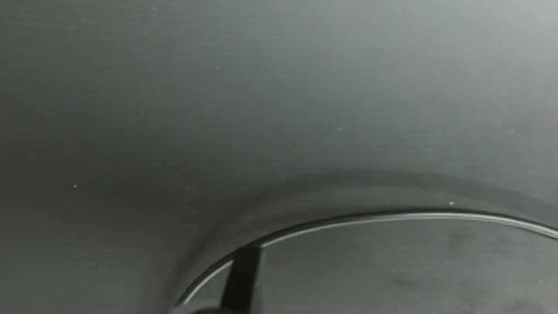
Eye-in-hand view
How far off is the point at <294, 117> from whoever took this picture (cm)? Roughly 26.9 centimetres.
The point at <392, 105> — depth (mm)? The point at <392, 105> sits about 264 millimetres away.
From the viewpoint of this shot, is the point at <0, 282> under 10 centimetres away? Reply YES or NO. NO
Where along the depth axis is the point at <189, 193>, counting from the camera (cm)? 28.1 centimetres, roughly.
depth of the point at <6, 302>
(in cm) Maybe 30.1 centimetres.
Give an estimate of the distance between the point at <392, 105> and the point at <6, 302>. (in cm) My estimate is 22.3 centimetres.
